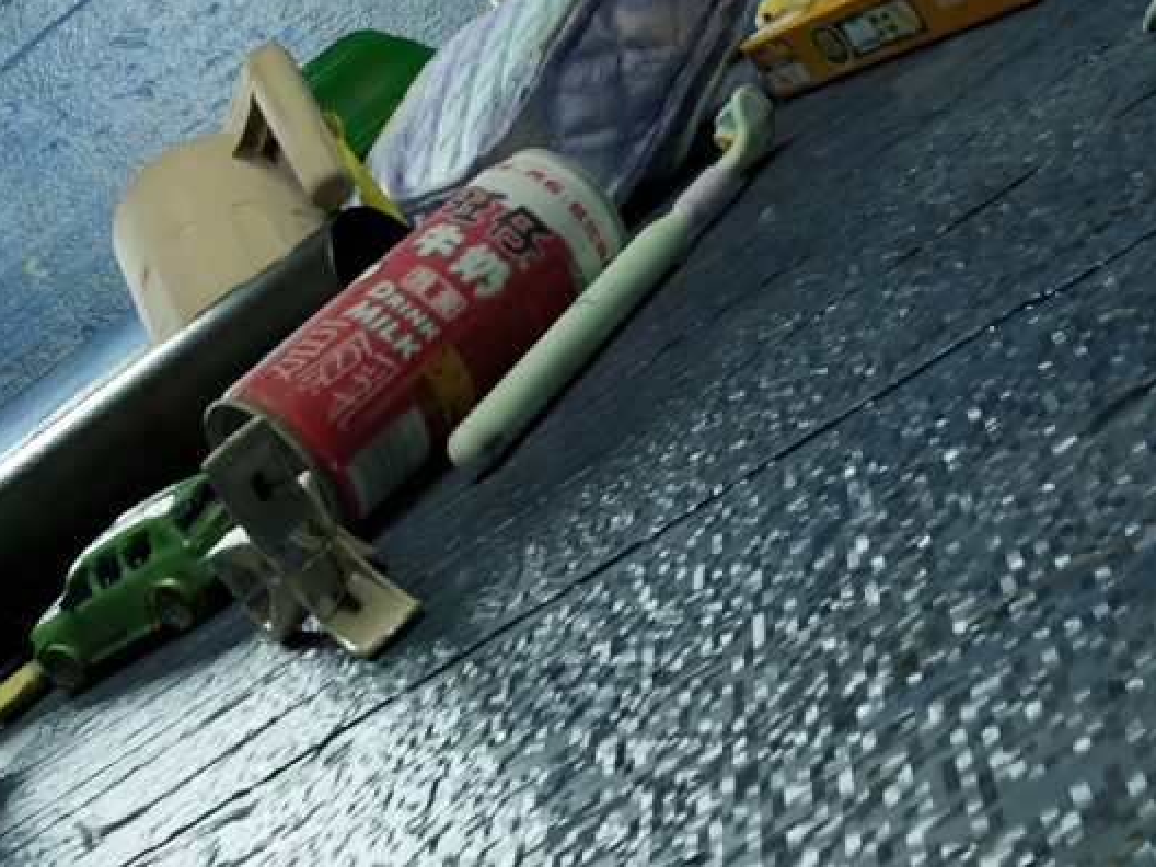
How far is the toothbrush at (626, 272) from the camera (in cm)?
58.0
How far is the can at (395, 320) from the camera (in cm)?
58.7
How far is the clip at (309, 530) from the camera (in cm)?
48.5
